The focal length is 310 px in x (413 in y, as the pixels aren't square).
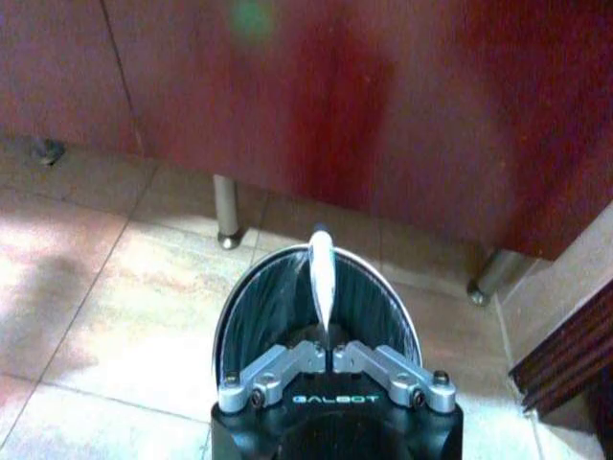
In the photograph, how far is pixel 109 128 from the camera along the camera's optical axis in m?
0.517

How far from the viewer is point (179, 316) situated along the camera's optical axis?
0.631 m

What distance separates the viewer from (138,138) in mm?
521

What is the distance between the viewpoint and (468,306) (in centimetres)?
72.3

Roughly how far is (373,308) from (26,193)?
826 millimetres

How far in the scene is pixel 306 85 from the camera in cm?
43.2

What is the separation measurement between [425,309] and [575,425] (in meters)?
0.293

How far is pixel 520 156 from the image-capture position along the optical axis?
0.450 m

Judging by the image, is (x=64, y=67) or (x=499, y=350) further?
(x=499, y=350)

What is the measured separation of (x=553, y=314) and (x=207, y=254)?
692 millimetres

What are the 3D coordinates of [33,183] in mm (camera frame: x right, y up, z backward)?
(-662, 94, -739)

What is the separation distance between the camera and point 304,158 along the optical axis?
0.501 m

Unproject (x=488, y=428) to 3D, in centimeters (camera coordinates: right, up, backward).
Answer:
(34.4, -27.7, -59.0)

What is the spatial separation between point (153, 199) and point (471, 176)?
0.693 metres

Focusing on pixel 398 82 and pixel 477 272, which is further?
pixel 477 272

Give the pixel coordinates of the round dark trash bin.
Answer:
(251, 308)

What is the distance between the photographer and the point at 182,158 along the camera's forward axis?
0.538 meters

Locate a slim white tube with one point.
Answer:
[321,274]

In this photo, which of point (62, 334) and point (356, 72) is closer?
point (356, 72)
